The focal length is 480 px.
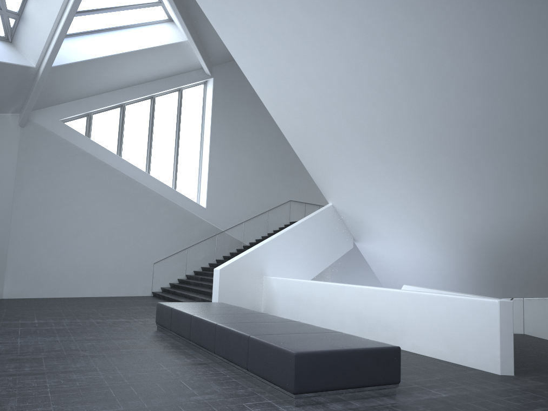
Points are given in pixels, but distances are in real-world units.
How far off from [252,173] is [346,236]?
6459 millimetres

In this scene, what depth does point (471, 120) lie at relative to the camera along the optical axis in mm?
8453

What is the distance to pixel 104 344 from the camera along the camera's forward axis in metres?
8.21

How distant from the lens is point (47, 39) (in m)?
13.7

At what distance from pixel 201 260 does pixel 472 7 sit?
52.0ft

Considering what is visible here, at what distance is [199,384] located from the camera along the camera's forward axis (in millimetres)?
5823

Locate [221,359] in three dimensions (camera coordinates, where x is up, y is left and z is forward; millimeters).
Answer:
(-2199, 742, 6848)

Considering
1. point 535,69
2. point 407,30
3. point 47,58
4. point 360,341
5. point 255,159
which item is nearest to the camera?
point 360,341

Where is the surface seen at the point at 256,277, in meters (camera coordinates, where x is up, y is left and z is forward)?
(-2.11, 0.52, 14.04)

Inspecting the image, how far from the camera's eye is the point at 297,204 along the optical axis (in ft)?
81.3

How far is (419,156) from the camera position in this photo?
35.0 ft

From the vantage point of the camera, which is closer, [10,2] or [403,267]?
[10,2]

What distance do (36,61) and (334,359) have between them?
13.2 m

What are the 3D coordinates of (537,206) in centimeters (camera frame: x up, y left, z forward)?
(-2, -490, 893)

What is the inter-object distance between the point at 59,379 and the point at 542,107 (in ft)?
24.8

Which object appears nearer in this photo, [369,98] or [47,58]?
[369,98]

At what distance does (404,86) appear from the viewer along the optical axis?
9.12m

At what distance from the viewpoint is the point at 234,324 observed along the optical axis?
7128 millimetres

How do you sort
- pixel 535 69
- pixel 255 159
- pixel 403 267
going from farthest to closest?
pixel 255 159, pixel 403 267, pixel 535 69

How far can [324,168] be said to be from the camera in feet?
50.4

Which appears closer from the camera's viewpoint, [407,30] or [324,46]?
[407,30]

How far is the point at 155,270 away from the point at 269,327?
12827 mm

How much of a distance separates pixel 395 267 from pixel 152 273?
933 cm
